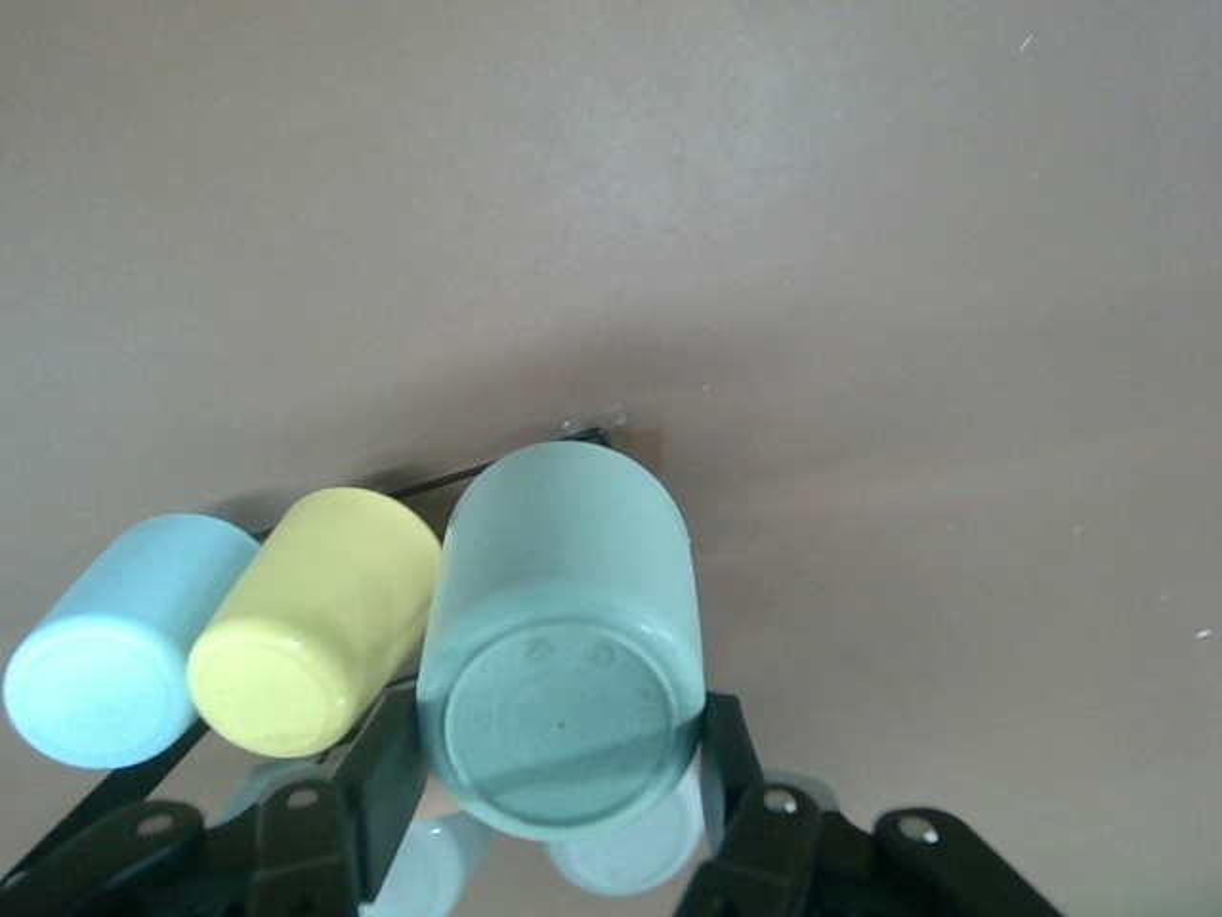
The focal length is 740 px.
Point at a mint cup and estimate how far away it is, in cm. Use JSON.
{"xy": [558, 642], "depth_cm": 14.1}
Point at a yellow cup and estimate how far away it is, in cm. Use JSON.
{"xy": [314, 616], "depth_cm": 23.8}
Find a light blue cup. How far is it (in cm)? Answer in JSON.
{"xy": [117, 639], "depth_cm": 23.6}
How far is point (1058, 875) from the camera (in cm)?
44.9
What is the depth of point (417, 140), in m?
0.337
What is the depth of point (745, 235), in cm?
34.8
